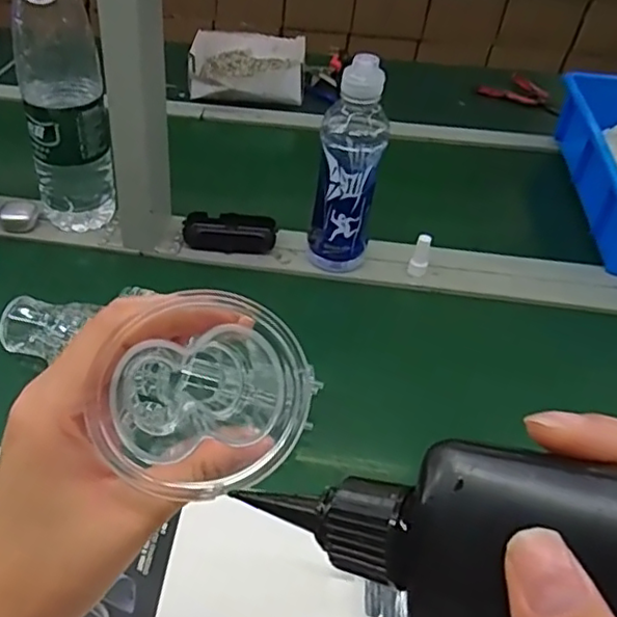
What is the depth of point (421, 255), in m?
0.72
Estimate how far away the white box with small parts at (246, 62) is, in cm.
113.4
